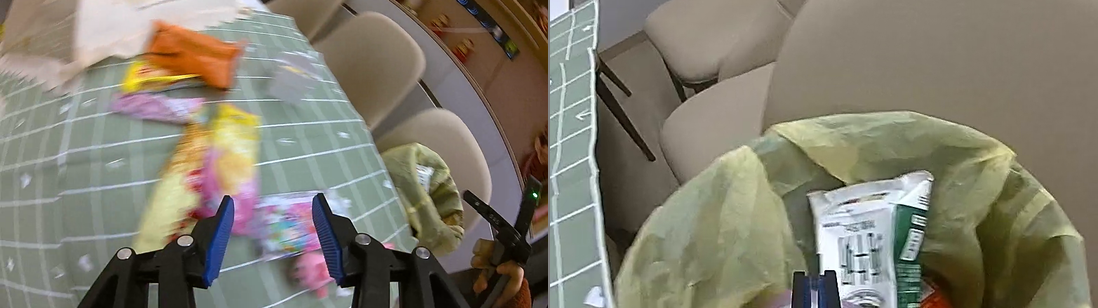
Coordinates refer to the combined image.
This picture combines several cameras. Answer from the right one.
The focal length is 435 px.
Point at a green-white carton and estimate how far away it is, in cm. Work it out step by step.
Position in the image: (871, 240)
Opposite edges: (818, 260), (921, 266)
Size in the image = sqrt((921 - 818)^2 + (266 - 260)^2) = 103 px
True size ≈ 5.6 cm
Distance from the camera = focal length * true size / size in the image = 435 * 5.6 / 103 = 23.7 cm
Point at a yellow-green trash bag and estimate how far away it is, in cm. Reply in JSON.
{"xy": [703, 267], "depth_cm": 21.8}
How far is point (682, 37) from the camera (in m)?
1.060
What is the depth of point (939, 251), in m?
0.239
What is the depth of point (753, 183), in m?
0.242
